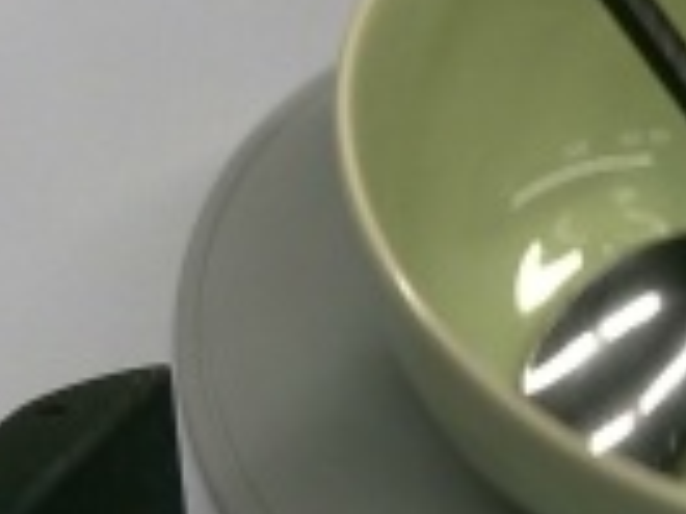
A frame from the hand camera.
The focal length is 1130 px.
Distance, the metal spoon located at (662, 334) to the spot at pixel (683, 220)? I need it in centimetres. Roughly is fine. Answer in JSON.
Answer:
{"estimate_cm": 5}
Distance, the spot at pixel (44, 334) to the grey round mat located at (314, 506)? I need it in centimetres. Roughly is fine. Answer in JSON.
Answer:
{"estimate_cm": 6}
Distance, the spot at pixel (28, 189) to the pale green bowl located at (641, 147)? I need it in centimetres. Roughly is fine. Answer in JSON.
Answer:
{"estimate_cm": 12}
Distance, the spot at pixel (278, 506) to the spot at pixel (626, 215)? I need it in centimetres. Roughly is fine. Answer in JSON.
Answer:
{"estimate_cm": 8}
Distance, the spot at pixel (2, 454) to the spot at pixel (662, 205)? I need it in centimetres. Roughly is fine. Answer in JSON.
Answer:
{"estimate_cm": 16}
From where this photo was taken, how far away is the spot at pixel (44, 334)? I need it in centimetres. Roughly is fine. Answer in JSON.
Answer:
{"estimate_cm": 21}
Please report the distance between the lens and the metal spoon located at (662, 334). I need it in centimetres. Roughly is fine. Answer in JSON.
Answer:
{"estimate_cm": 17}
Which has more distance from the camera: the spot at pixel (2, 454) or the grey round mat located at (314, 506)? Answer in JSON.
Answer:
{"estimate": "grey round mat located at (314, 506)"}
